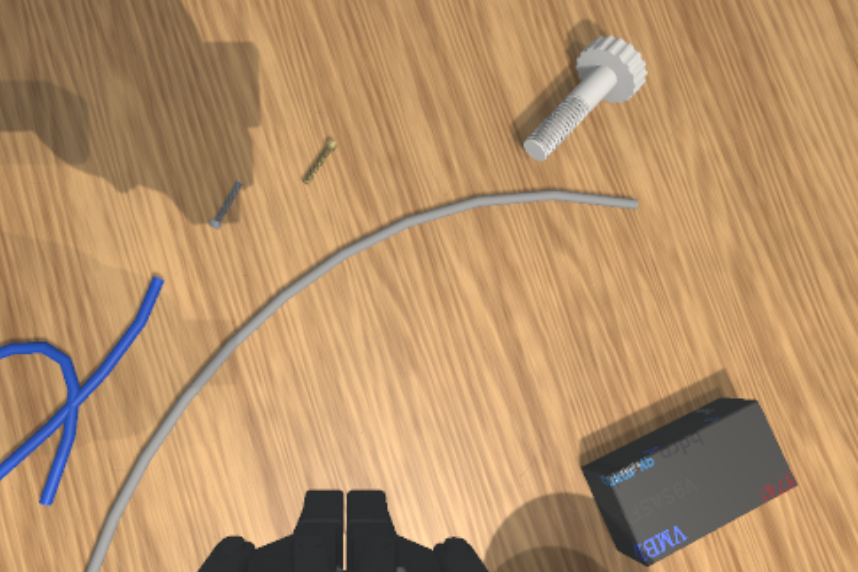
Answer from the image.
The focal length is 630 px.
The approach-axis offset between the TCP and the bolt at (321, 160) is 8 inches.
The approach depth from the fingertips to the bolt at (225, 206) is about 7 inches.
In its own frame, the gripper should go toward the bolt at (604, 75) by 6 inches right and 6 inches up.
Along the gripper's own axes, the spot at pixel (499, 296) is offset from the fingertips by 3 inches right, 2 inches up and 8 inches forward.
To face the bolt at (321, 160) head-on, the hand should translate 1 inch left and 4 inches up.
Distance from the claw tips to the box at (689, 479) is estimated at 9 inches.
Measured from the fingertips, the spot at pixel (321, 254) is 8 inches away.
